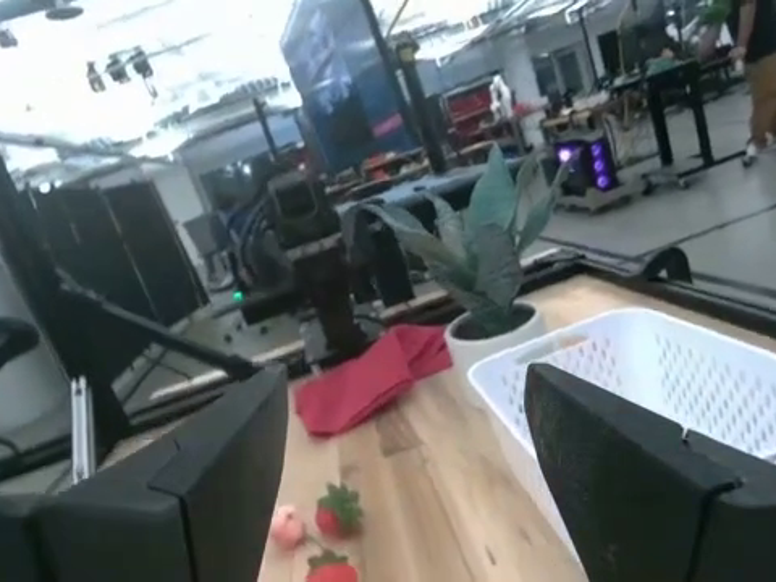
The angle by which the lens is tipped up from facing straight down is 74 deg.
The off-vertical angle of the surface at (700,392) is 4 deg.
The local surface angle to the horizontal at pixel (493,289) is 64 deg.
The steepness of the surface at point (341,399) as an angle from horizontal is 11 deg.
